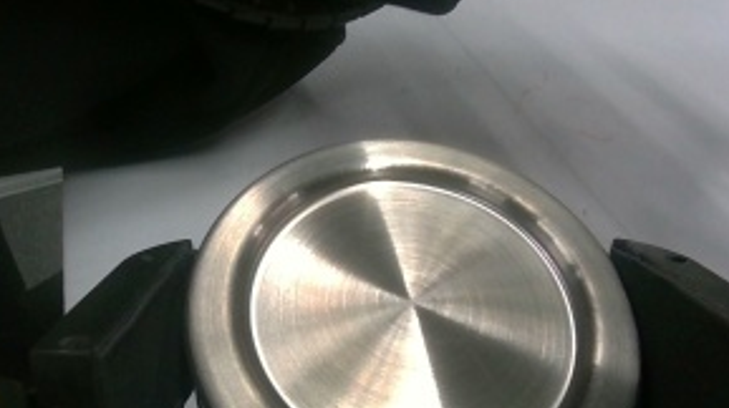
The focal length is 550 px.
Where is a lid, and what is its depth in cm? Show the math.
Location: (414, 338)
Edges: (193, 343), (634, 337)
Apparent size = sqrt((634 - 193)^2 + (343 - 337)^2) = 441 px
Actual size: about 6.1 cm
Depth = focal length * actual size / apparent size = 550 * 6.1 / 441 = 7.6 cm
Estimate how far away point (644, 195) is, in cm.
21.3
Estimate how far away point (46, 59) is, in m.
0.198
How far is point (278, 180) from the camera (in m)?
0.087
